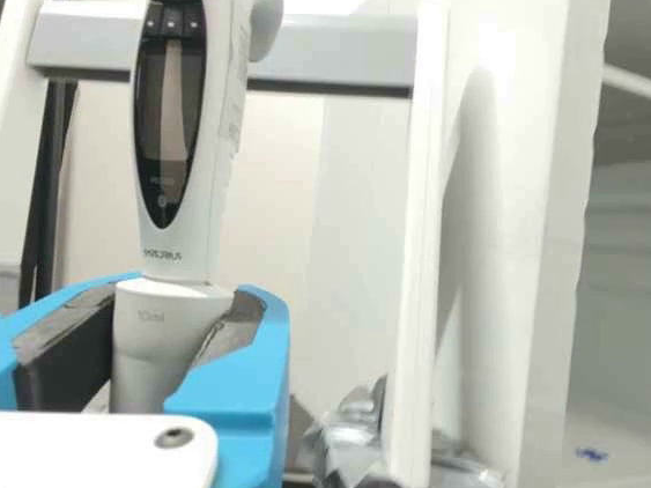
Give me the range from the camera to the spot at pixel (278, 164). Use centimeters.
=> Approximately 110.5 centimeters.
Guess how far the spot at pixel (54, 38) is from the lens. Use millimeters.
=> Approximately 342 millimeters.
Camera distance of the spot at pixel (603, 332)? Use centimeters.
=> Approximately 56.3 centimeters.
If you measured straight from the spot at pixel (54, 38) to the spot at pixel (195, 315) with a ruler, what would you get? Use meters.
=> Approximately 0.312 meters.
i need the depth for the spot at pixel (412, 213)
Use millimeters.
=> Approximately 293 millimeters.
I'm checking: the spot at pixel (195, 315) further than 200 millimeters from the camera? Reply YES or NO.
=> NO.
